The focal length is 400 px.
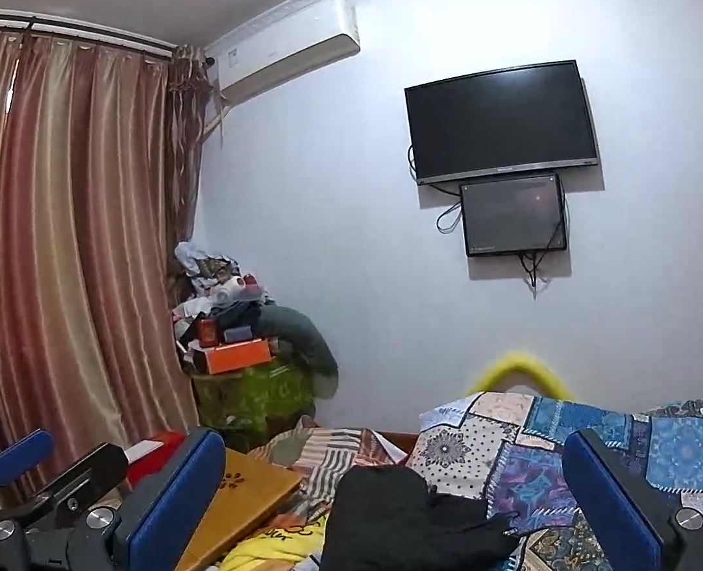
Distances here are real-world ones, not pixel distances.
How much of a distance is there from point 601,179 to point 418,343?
104.4cm

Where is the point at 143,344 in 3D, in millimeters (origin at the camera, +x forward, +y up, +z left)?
(1715, -261, 1001)

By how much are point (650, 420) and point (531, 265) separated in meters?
0.879

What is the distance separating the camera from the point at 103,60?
5.273ft

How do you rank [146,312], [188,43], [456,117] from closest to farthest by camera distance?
[456,117] < [146,312] < [188,43]

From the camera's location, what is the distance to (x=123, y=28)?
1664 millimetres

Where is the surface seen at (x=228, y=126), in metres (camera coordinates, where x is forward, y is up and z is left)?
(2.165, 0.941, 0.734)

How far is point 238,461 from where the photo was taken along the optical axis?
1.009 meters

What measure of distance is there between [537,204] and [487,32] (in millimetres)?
815

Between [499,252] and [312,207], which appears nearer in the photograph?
[499,252]

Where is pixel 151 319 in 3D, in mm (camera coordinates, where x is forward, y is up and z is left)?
(1776, -146, 977)

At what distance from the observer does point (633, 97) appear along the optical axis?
1156 mm

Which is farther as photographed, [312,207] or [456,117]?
[312,207]

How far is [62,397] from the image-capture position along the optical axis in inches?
52.16

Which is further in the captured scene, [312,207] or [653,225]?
[312,207]

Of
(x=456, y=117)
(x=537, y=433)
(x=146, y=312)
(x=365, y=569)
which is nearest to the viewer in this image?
(x=365, y=569)

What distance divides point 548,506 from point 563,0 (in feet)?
6.037

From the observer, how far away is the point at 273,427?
1.685 meters

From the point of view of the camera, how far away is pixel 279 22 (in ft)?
5.778

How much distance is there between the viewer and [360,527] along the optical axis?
54.4 centimetres

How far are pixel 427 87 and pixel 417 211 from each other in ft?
1.789

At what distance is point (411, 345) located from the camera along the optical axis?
174.7cm

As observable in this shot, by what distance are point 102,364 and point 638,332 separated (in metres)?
2.268
